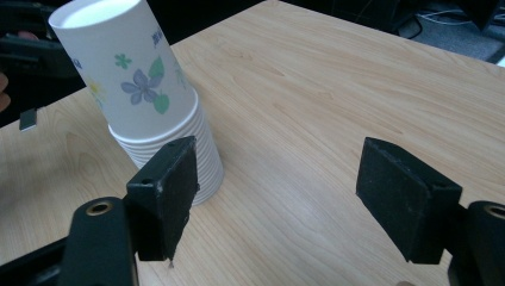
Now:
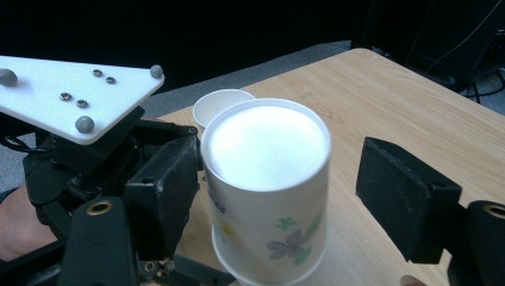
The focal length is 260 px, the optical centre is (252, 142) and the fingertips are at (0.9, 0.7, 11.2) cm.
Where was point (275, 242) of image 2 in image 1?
[126, 83]
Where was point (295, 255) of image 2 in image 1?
[152, 100]
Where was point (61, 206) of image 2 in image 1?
out of view
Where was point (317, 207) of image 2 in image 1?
[152, 52]
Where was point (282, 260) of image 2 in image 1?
[143, 105]
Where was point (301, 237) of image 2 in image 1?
[147, 80]
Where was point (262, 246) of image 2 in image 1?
[119, 89]
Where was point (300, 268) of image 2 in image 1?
[168, 118]
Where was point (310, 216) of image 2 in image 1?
[145, 57]
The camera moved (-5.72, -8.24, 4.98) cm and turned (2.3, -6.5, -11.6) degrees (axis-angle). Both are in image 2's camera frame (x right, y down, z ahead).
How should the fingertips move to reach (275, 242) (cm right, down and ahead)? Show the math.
In image 1: (126, 83)
Lens distortion: small
Corrected for the turn = (126, 83) rotated by (-2.3, 6.5, 11.6) degrees = (174, 76)
Disparity in y = 76 - 242 = -166 px
Pixels from centre = 76 - 142 = -66 px
Depth = (focal length × move down - pixels from centre × move ahead) / disparity = (260 × (-8.24) - (-66) × 4.98) / (-166) = (-2142.4 - (-328.68)) / (-166) = -1813.72 / (-166) = 10.9 cm
Right of the camera = (x - centre x) × depth / focal length = (275 - 252) × 10.9 / 260 = 1.0 cm
Down from the camera = (y - centre y) × depth / focal length = (242 - 142) × 10.9 / 260 = 4.2 cm
Offset = (right, down, depth) - fingertips = (1.0, 4.2, 10.9) - (0.9, 0.7, 11.2) = (0.1, 3.5, -0.3) cm
Would the fingertips close on that exact spot? no
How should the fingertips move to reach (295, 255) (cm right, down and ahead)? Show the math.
In image 1: (152, 100)
Lens distortion: small
Corrected for the turn = (152, 100) rotated by (-2.3, 6.5, 11.6) degrees = (194, 96)
Disparity in y = 96 - 255 = -159 px
Pixels from centre = 96 - 142 = -46 px
Depth = (focal length × move down - pixels from centre × move ahead) / disparity = (260 × (-8.24) - (-46) × 4.98) / (-159) = (-2142.4 - (-229.08)) / (-159) = -1913.32 / (-159) = 12.0 cm
Right of the camera = (x - centre x) × depth / focal length = (295 - 252) × 12.0 / 260 = 2.0 cm
Down from the camera = (y - centre y) × depth / focal length = (255 - 142) × 12.0 / 260 = 5.2 cm
Offset = (right, down, depth) - fingertips = (2.0, 5.2, 12.0) - (0.9, 0.7, 11.2) = (1.1, 4.5, 0.8) cm
Would the fingertips close on that exact spot? no
